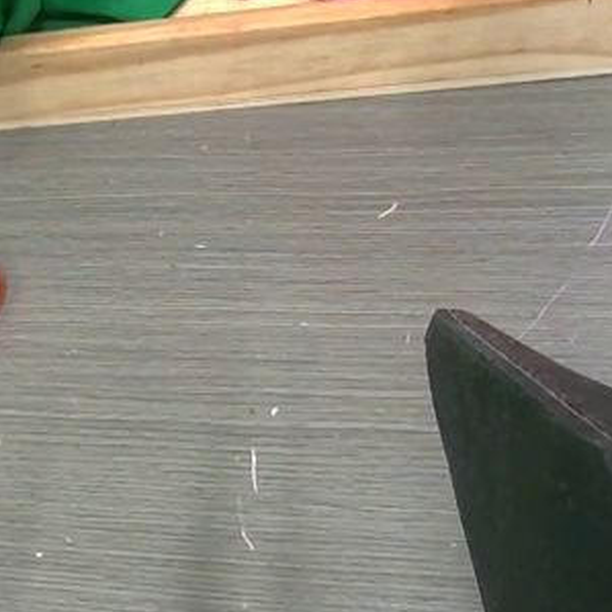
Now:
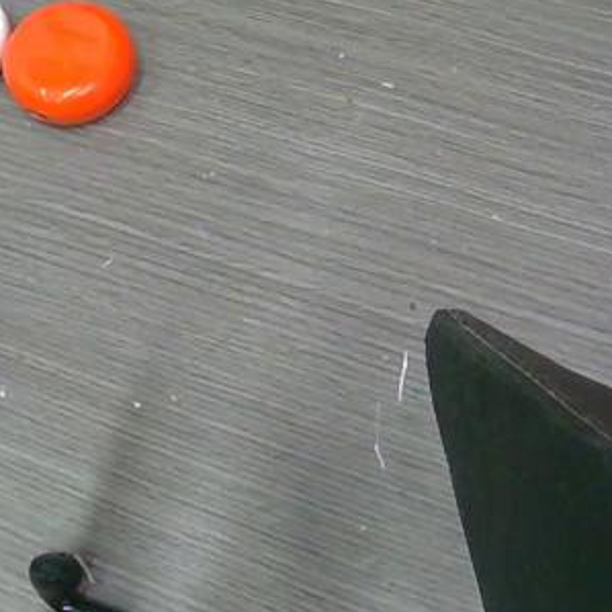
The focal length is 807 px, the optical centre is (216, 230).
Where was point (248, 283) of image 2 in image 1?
[116, 428]
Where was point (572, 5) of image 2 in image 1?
[330, 151]
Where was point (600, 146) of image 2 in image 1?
[373, 248]
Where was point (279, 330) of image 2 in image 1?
[147, 460]
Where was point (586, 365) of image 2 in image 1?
[398, 419]
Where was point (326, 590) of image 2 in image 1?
out of view
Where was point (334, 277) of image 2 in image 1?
[184, 405]
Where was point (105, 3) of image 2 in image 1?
out of view
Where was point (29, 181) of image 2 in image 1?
out of view
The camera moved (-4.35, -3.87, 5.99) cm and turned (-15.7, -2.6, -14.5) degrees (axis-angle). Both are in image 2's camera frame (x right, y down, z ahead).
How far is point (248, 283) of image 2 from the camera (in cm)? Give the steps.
Same point in image 1: (116, 428)
Lens distortion: small
Without the rotation = (116, 428) rotated by (15.7, 2.6, 14.5) degrees = (137, 179)
Shift in x = 137 - 248 = -111 px
Pixels from centre = 137 - 216 = -79 px
Depth = (focal length × move right - pixels from centre × move ahead) / shift = (807 × (-4.35) - (-79) × 5.99) / (-111) = (-3510.45 - (-473.21)) / (-111) = -3037.24 / (-111) = 27.4 cm
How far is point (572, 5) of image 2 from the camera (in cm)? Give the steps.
Same point in image 1: (330, 151)
Lens distortion: small
Without the rotation = (330, 151) rotated by (15.7, 2.6, 14.5) degrees = (422, -44)
Shift in x = 422 - 572 = -150 px
Pixels from centre = 422 - 216 = 206 px
Depth = (focal length × move right - pixels from centre × move ahead) / shift = (807 × (-4.35) - 206 × 5.99) / (-150) = (-3510.45 - 1233.94) / (-150) = -4744.39 / (-150) = 31.6 cm
